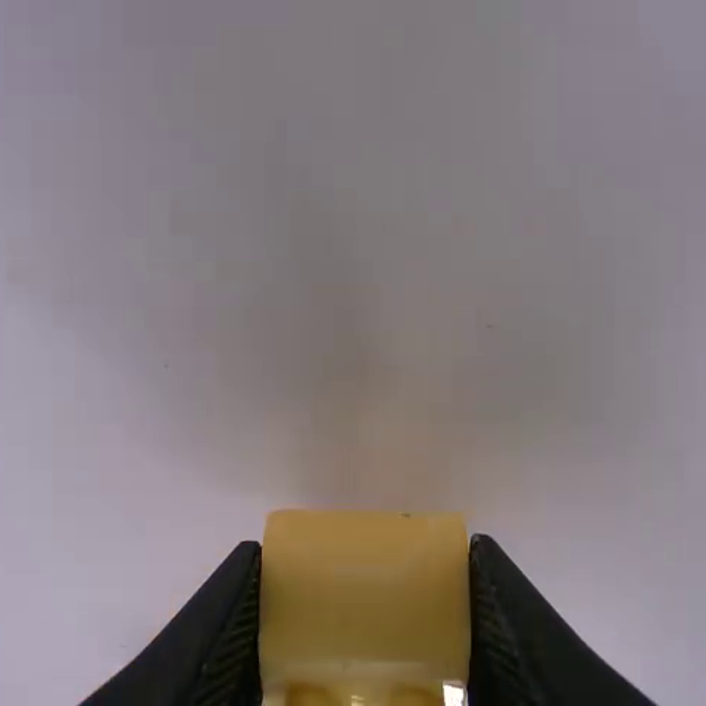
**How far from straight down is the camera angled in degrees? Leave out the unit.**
34

